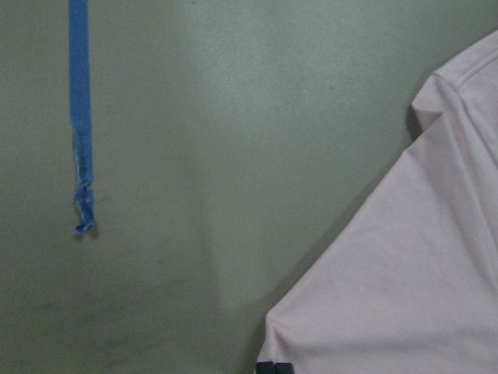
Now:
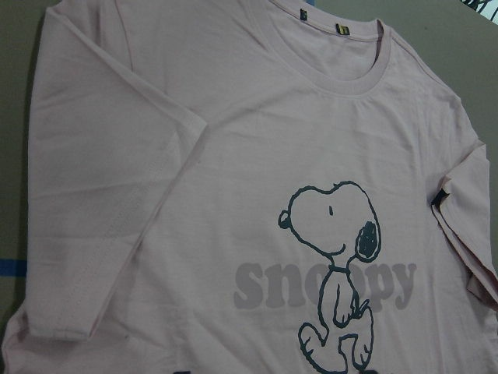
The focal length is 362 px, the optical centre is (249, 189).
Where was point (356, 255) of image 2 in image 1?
out of view
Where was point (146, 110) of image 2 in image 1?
out of view
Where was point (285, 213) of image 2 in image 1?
out of view
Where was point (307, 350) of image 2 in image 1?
out of view
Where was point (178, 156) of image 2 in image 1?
out of view
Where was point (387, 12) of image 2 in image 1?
out of view
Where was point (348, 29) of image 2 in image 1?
out of view
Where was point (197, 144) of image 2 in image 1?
out of view
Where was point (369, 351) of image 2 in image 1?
out of view
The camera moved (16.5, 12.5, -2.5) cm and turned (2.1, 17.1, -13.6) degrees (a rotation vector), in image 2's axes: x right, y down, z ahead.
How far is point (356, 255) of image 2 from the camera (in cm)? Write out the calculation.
Same point in image 1: out of view, so can't triangulate
Estimated depth ≈ 34.5 cm
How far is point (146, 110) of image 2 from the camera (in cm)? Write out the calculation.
Same point in image 1: out of view, so can't triangulate
Estimated depth ≈ 27.0 cm
